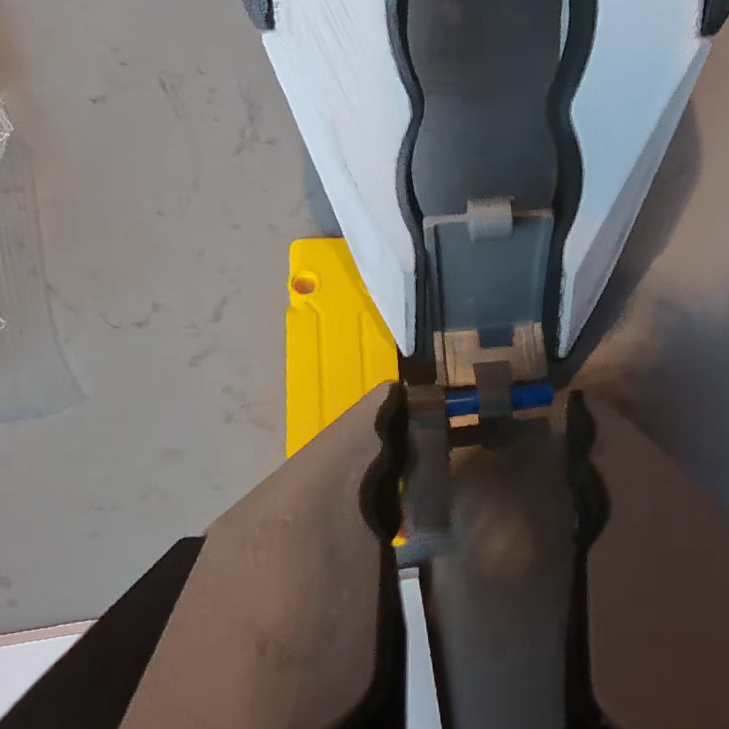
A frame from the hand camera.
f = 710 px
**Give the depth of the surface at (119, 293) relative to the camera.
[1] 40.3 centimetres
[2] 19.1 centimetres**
[2] 19.1 centimetres

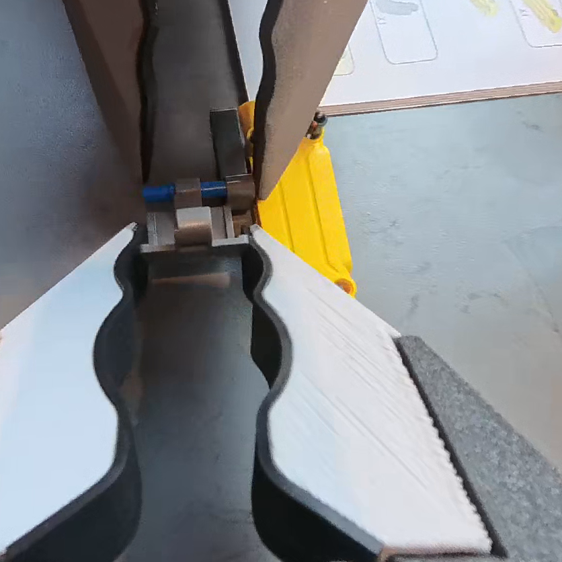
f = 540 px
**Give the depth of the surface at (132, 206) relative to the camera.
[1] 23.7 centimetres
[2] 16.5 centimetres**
[2] 16.5 centimetres

